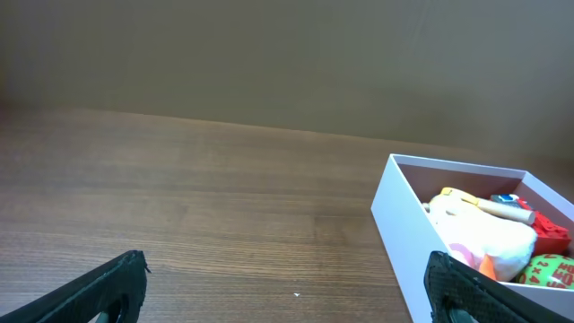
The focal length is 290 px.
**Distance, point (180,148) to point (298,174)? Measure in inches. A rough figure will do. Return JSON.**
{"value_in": 8}

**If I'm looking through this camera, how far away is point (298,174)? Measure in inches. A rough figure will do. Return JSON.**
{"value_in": 19}

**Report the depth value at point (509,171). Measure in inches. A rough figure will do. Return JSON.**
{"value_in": 15}

